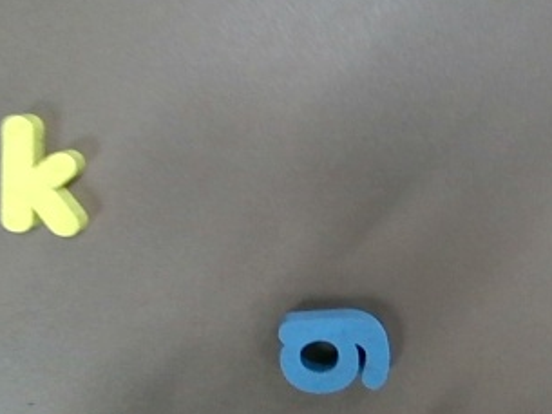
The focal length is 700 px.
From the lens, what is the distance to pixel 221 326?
218 mm

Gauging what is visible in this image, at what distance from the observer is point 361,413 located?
21.8 centimetres

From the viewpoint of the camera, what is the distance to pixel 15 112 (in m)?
0.213

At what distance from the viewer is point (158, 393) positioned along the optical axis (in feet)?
0.734

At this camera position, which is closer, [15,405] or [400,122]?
[400,122]

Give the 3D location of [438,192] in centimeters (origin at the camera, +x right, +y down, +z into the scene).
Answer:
(4.8, -0.4, 20.4)

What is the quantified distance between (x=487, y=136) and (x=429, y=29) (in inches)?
1.40

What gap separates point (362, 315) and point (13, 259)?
0.105 meters

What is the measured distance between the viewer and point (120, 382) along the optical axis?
22.4cm

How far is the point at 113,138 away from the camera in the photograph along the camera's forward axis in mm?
211

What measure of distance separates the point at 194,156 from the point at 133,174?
19 mm

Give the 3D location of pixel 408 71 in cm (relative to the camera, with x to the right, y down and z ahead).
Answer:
(3.8, -3.9, 19.9)

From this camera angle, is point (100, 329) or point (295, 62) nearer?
point (295, 62)

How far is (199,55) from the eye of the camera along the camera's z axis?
20.4 cm

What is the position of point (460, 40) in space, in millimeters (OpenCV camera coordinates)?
(53, -48, 195)

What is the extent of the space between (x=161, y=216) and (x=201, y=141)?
0.083ft

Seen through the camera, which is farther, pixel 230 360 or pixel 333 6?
pixel 230 360

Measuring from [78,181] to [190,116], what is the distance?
0.126 feet

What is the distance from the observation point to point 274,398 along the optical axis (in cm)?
22.0

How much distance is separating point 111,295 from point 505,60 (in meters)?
0.136

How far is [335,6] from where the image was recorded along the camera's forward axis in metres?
0.198
